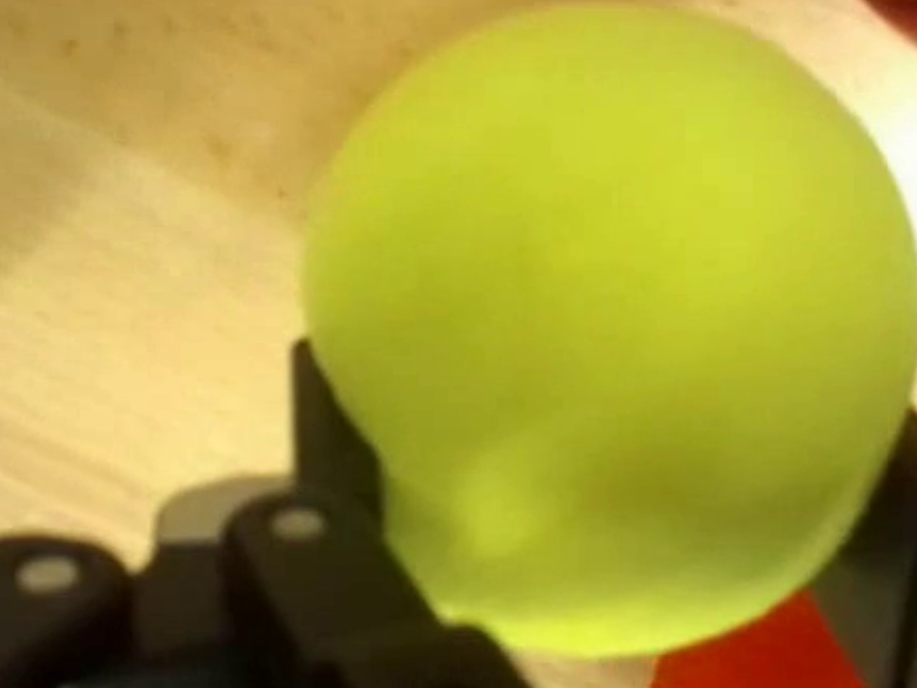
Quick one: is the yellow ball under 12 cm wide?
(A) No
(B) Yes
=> (B)
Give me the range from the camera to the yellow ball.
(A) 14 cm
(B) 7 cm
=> (A)
